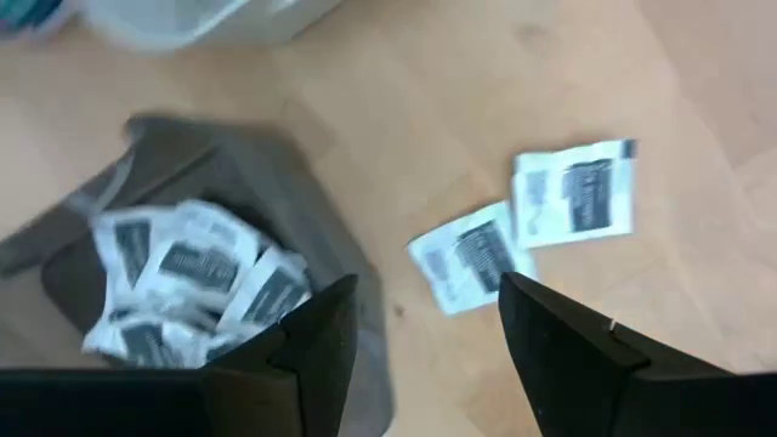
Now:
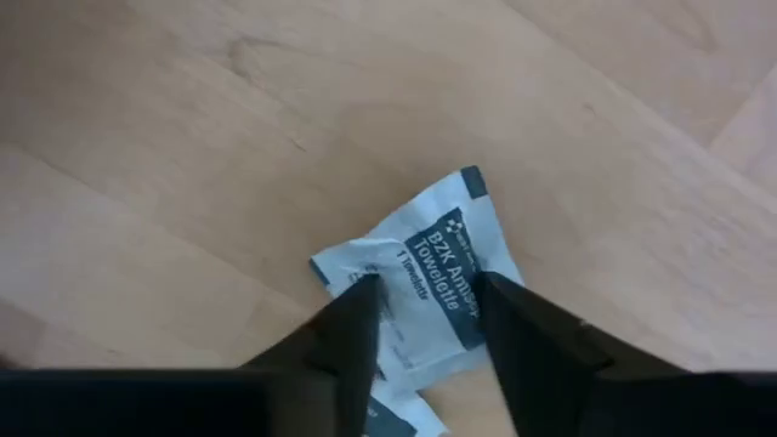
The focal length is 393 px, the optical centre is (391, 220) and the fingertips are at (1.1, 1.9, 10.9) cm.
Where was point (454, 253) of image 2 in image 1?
[594, 180]
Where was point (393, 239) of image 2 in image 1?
[565, 162]
